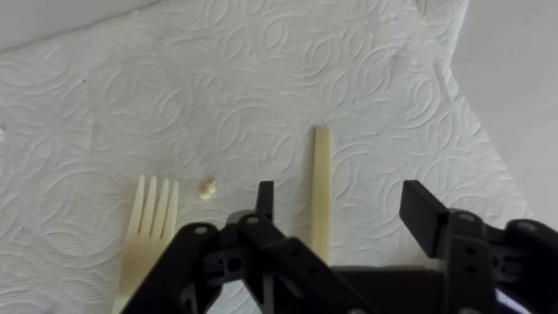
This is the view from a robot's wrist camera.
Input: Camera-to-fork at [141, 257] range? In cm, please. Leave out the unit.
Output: 17.4
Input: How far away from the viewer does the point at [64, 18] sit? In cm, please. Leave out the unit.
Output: 20.0
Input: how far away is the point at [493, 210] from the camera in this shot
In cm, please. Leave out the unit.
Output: 20.0
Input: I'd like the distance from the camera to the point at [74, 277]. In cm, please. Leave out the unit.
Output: 16.9
